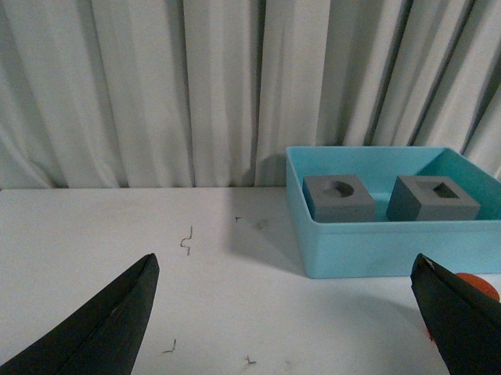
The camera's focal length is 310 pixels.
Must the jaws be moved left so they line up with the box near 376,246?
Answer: no
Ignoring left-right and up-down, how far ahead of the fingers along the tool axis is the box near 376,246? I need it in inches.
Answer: 9.3 in in the pointing direction.
